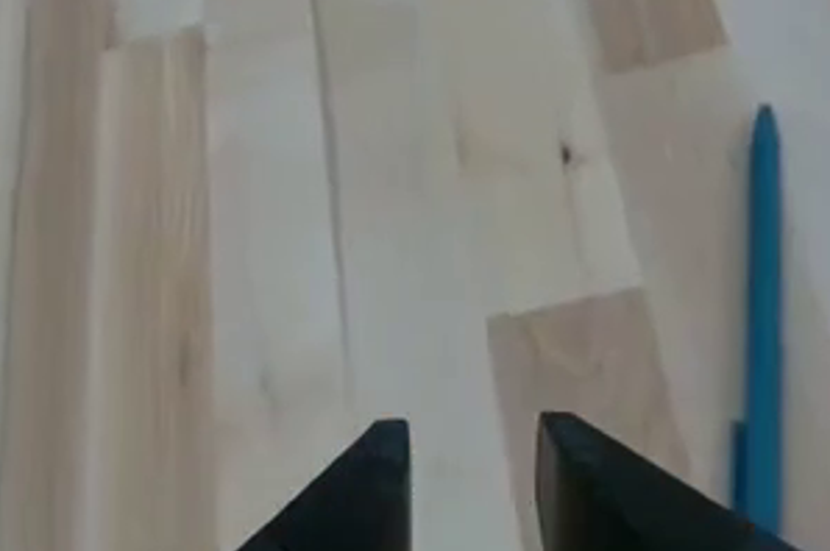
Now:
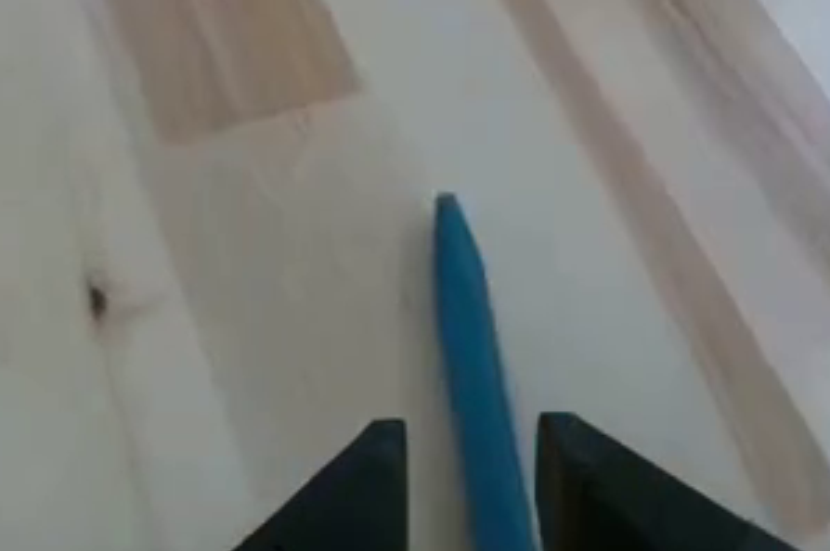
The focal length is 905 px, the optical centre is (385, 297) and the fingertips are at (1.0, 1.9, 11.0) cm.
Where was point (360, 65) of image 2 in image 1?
[726, 29]
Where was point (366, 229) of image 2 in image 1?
[715, 126]
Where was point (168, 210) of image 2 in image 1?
[606, 109]
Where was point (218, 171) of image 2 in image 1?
[636, 90]
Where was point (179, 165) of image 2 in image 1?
[615, 86]
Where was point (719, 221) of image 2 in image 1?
out of view
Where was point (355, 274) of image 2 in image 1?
[707, 152]
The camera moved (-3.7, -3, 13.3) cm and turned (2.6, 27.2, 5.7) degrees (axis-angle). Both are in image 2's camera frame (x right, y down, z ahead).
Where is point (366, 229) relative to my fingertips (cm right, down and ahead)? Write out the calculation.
Match in image 1: (715, 126)
Lens distortion: small
With the camera's turn undone = (715, 126) rotated by (-2.6, -27.2, -5.7) degrees = (256, 167)
Shift in x = 256 − 366 = -110 px
Pixels from centre = 256 − 385 = -129 px
Depth = (focal length × move right − pixels from centre × move ahead) / shift = (905 × (-3.7) − (-129) × 13.3) / (-110) = (-3348.5 − (-1715.7)) / (-110) = -1632.8 / (-110) = 14.8 cm
Right of the camera = (x − centre x) × depth / focal length = (366 − 385) × 14.8 / 905 = -0.3 cm
Down from the camera = (y − centre y) × depth / focal length = (229 − 297) × 14.8 / 905 = -1.1 cm
From the fingertips = (right, down, depth) − fingertips = (-0.3, -1.1, 14.8) − (1.0, 1.9, 11.0) = (-1.3, -3.0, 3.8) cm
Between the fingers? no
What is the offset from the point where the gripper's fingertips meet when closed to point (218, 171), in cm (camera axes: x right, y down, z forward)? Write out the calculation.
Match in image 1: (636, 90)
Lens distortion: small
With the camera's turn undone = (636, 90) rotated by (-2.6, -27.2, -5.7) degrees = (178, 134)
Shift in x = 178 − 218 = -40 px
Pixels from centre = 178 − 385 = -207 px
Depth = (focal length × move right − pixels from centre × move ahead) / shift = (905 × (-3.7) − (-207) × 13.3) / (-40) = (-3348.5 − (-2753.1)) / (-40) = -595.4 / (-40) = 14.9 cm
Right of the camera = (x − centre x) × depth / focal length = (218 − 385) × 14.9 / 905 = -2.7 cm
Down from the camera = (y − centre y) × depth / focal length = (171 − 297) × 14.9 / 905 = -2.1 cm
From the fingertips = (right, down, depth) − fingertips = (-2.7, -2.1, 14.9) − (1.0, 1.9, 11.0) = (-3.7, -4.0, 3.9) cm
Between the fingers? no
